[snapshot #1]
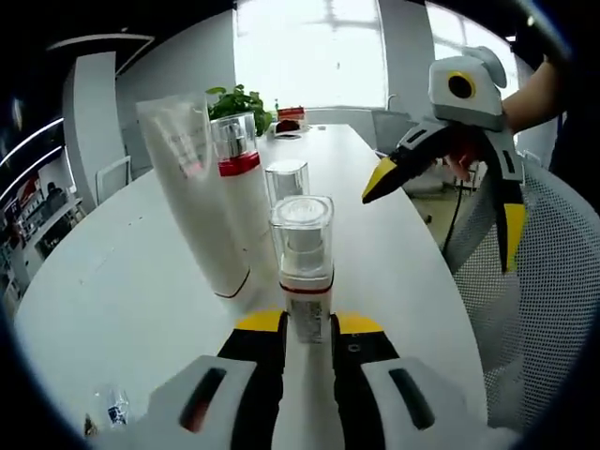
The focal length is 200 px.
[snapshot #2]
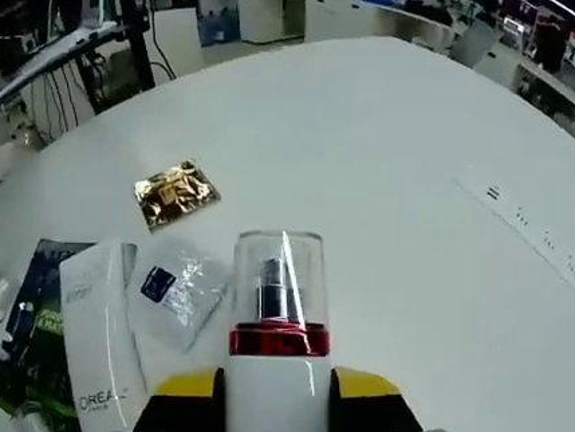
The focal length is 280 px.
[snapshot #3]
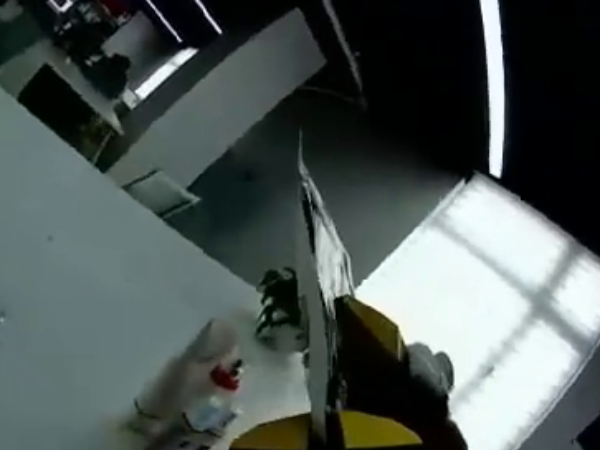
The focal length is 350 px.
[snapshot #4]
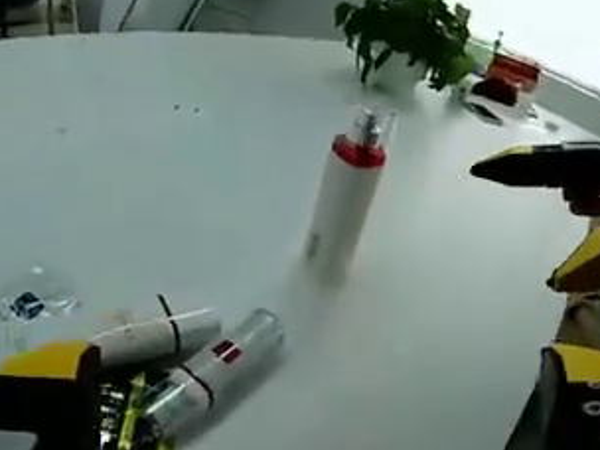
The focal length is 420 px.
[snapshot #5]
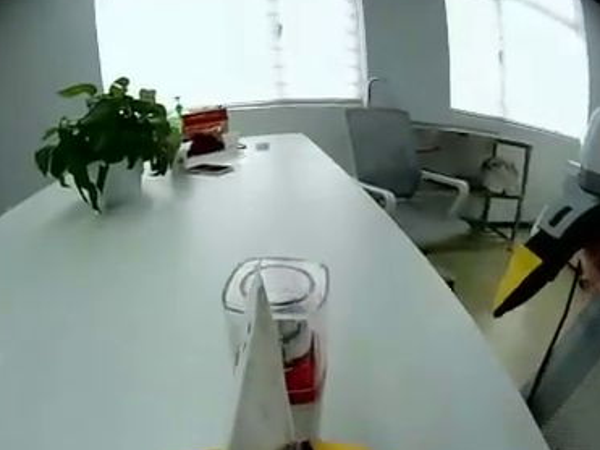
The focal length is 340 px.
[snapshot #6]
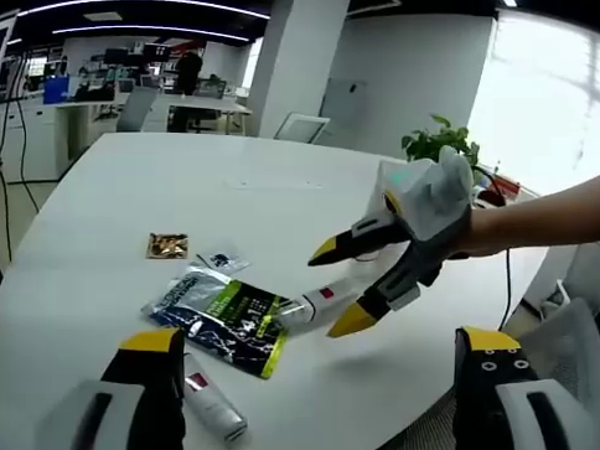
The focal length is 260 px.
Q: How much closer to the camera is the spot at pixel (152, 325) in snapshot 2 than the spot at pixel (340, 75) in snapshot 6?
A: 3.33 m.
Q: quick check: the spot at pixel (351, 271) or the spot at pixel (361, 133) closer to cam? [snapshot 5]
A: The spot at pixel (351, 271).
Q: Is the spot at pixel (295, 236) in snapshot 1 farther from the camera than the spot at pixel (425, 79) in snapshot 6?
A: No.
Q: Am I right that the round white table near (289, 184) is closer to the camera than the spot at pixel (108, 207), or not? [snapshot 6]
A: No.
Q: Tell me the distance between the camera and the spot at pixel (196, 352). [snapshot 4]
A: About 0.28 m.
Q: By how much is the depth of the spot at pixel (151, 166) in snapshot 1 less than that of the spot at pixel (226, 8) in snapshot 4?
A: 0.98 m.
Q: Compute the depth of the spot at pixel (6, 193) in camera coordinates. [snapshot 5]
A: About 2.00 m.
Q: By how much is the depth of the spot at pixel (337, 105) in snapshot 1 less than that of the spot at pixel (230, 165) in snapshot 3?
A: 1.97 m.
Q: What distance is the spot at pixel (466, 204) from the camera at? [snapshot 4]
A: About 0.59 m.
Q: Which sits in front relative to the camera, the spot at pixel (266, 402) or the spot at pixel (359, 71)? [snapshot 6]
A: The spot at pixel (266, 402).
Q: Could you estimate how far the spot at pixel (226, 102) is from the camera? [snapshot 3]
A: About 2.95 m.
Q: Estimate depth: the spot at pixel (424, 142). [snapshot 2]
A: About 0.29 m.
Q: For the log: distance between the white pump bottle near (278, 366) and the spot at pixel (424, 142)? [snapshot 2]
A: About 0.29 m.
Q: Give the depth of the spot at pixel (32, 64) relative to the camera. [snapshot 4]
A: About 0.67 m.
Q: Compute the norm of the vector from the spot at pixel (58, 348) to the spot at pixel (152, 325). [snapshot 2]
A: About 0.08 m.
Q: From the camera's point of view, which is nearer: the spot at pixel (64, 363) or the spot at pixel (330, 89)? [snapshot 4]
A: The spot at pixel (64, 363).
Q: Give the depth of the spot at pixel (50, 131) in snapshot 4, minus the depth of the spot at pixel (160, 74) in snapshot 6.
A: -3.39 m.
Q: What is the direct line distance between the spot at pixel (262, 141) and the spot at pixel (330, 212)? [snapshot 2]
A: About 0.11 m.
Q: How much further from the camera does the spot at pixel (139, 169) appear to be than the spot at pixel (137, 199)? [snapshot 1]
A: About 1.93 m.
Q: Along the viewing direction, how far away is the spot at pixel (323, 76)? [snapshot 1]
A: About 1.81 m.
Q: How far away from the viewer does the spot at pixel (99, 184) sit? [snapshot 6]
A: About 0.47 m.
